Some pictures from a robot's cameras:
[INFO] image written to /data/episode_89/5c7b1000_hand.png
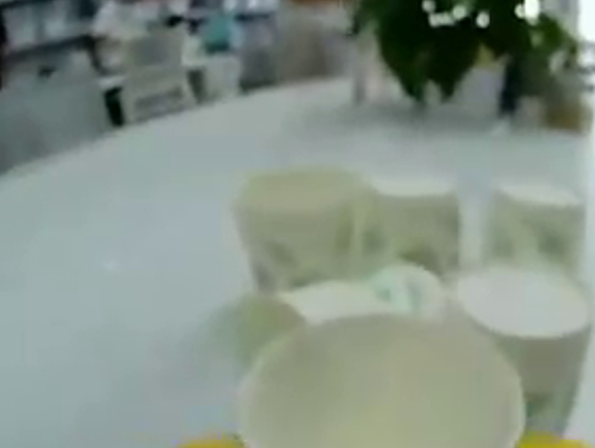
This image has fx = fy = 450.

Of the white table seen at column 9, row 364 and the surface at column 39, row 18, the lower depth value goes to the white table seen at column 9, row 364.
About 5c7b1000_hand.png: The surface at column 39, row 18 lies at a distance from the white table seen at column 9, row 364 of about 217.3 in.
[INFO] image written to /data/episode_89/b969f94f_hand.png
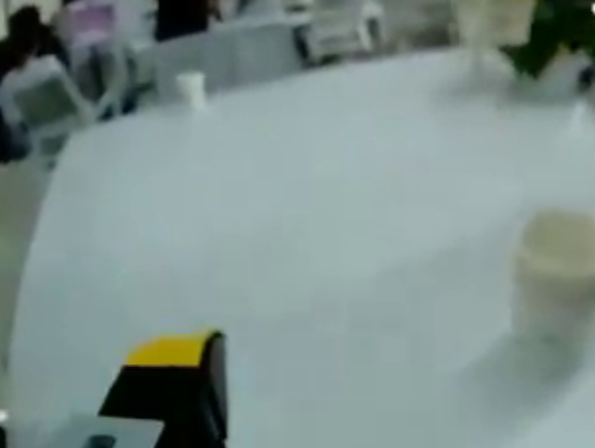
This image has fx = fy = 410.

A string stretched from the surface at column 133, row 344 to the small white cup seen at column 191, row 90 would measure 31.0 in.
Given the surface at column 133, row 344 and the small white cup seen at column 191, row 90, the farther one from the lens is the small white cup seen at column 191, row 90.
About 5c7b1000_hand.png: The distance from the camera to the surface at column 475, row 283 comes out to 6.1 in.
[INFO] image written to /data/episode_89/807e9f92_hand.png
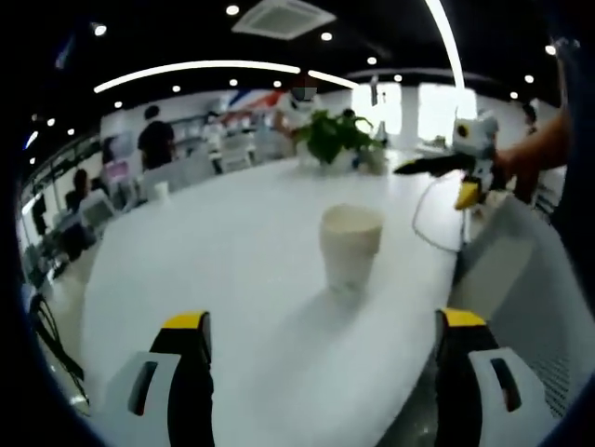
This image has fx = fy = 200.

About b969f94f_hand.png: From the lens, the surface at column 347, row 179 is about 24.0 in away.
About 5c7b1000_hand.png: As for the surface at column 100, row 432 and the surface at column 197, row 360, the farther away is the surface at column 197, row 360.
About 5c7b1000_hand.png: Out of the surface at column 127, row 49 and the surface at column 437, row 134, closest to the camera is the surface at column 437, row 134.
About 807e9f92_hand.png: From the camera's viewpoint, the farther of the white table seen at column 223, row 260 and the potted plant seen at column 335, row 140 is the potted plant.
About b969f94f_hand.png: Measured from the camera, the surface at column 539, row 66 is 30.5 in away.
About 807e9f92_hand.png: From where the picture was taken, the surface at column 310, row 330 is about 9.2 in away.
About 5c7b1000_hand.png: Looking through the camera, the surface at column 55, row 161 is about 32.4 in away.
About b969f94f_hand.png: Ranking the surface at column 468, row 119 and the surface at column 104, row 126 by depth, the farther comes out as the surface at column 104, row 126.
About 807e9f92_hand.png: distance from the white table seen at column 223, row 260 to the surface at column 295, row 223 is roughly 8.1 in
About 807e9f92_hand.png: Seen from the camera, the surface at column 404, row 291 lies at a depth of 10.8 in.
